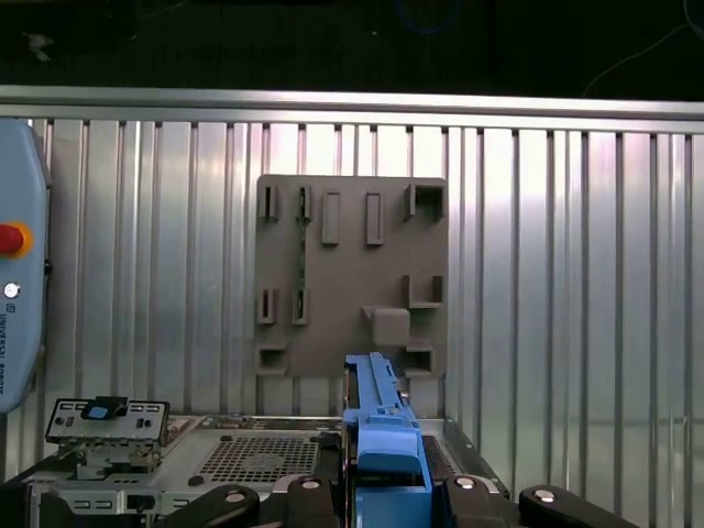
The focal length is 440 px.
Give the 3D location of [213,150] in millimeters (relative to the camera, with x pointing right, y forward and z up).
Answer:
(-152, 476, 131)

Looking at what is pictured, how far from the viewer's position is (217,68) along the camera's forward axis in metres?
1.296

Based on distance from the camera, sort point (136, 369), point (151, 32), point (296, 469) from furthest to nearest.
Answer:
point (151, 32), point (136, 369), point (296, 469)

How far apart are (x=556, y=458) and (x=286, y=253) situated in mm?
375

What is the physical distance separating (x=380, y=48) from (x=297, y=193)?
1030 millimetres

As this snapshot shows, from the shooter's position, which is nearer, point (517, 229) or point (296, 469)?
point (296, 469)

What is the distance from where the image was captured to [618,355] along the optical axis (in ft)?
1.591

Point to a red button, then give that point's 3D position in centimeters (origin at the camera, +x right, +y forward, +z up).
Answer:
(12,237), at (-32.5, 41.2, 3.1)

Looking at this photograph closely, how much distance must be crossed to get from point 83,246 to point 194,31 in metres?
1.094

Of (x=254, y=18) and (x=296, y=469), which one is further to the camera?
(x=254, y=18)

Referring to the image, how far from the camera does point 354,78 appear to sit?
4.263 feet

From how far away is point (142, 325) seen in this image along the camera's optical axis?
0.471 metres

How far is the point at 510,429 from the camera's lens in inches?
18.90

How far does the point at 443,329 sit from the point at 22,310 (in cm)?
42.9

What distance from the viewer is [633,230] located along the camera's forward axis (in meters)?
0.488

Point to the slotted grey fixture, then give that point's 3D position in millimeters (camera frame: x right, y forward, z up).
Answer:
(352, 274), at (0, 465, -5)

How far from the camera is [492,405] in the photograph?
1.574 ft

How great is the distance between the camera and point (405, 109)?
48.5 centimetres

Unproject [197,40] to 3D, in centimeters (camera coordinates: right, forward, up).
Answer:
(-46.6, 129.7, 69.1)
